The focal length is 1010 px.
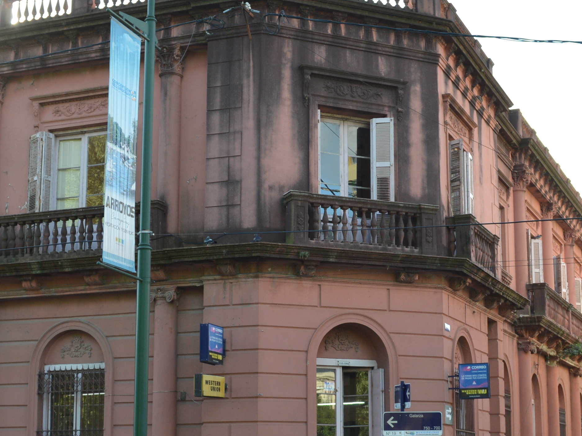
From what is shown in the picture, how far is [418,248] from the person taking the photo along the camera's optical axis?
749 inches

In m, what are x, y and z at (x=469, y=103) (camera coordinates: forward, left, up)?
(22.96, -4.07, 2.60)

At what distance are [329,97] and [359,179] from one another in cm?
170

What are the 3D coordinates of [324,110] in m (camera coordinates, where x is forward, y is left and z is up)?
(19.50, -0.65, 2.05)

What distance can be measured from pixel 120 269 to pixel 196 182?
3.13 metres

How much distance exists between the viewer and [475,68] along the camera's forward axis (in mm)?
22486

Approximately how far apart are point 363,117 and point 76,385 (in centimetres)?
757

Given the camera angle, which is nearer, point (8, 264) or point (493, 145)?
point (8, 264)

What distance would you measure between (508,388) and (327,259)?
9241mm

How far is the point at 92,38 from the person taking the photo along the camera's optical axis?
2044cm

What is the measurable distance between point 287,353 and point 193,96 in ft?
17.3

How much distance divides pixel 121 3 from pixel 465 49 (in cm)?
712

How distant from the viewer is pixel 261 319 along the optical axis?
17829 mm

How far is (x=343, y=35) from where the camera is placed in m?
19.5

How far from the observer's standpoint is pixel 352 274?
1856 cm

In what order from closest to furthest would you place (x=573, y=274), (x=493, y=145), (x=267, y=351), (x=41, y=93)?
1. (x=267, y=351)
2. (x=41, y=93)
3. (x=493, y=145)
4. (x=573, y=274)

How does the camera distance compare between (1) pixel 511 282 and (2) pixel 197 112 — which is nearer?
(2) pixel 197 112

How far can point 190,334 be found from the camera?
730 inches

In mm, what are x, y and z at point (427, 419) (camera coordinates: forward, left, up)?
(15246, -2097, -3087)

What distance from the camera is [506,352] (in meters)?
24.7

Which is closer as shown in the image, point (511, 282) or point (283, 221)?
point (283, 221)

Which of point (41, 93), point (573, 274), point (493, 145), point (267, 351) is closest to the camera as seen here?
point (267, 351)

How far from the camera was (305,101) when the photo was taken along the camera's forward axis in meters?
19.0
